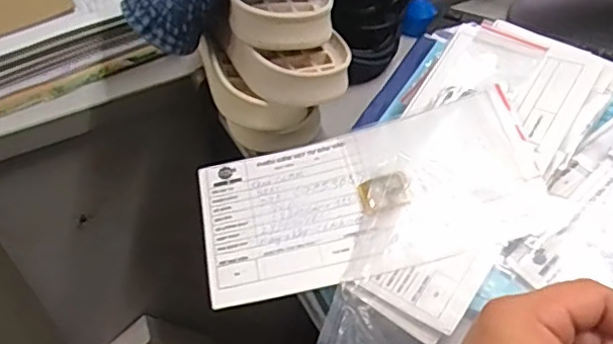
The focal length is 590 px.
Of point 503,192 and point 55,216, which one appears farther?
point 55,216

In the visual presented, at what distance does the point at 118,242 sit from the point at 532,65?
17.12 inches

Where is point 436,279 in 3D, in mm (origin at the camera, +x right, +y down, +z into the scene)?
(76, 63, 343)

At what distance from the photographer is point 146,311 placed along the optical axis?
0.696 metres

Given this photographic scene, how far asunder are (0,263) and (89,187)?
0.213 meters

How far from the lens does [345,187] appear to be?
15.10 inches

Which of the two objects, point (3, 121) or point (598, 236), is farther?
point (3, 121)

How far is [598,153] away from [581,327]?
178mm

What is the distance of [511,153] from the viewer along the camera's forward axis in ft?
1.203

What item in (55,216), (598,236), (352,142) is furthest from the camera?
(55,216)

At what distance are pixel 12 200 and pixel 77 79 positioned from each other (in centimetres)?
12.4

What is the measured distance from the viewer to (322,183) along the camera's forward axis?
389 millimetres

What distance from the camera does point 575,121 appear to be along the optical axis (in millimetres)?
371

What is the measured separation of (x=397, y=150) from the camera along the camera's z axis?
379 mm

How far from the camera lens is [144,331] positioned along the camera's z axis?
70.3cm

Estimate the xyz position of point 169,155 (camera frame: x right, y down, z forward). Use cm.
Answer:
(-12.9, -1.6, 55.5)

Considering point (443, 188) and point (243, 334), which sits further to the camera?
point (243, 334)

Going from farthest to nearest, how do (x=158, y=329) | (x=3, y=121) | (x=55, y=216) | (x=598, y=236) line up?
(x=158, y=329) > (x=55, y=216) > (x=3, y=121) > (x=598, y=236)

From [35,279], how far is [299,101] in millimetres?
404

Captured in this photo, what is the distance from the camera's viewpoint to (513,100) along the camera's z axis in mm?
387

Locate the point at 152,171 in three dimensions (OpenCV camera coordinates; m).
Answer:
(-0.148, 0.000, 0.564)

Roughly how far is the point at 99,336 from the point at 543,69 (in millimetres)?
580

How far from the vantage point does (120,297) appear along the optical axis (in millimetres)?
674
